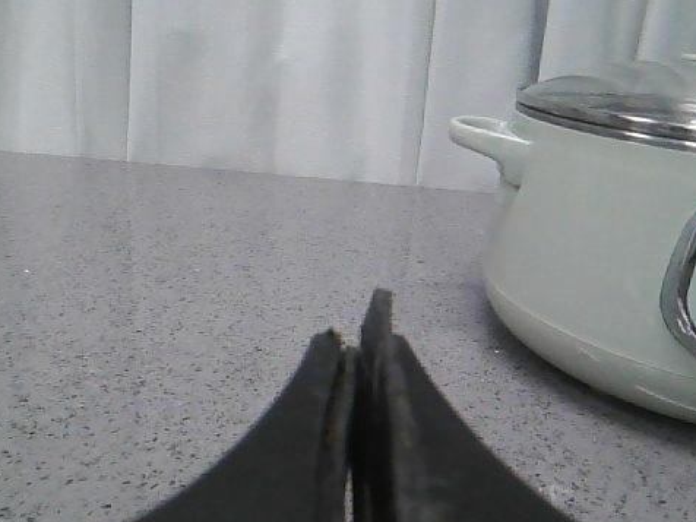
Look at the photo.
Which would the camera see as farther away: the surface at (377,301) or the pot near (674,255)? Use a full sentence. Given the surface at (377,301) and the pot near (674,255), the farther one from the lens is the pot near (674,255).
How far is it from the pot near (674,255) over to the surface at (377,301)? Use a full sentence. From the pot near (674,255) to the surface at (377,301) it is 19.7 cm.
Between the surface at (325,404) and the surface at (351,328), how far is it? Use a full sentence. The distance from the surface at (351,328) to the surface at (325,404) is 32.6 cm.
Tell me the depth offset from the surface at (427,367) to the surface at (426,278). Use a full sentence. Subtracting the depth of the surface at (427,367) from that of the surface at (426,278) gives 12.9 cm.
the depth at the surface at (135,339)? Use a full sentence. From the viewpoint of this photo, the surface at (135,339) is 38.6 cm away.
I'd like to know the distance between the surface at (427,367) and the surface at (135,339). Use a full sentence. The surface at (427,367) and the surface at (135,339) are 15.5 cm apart.
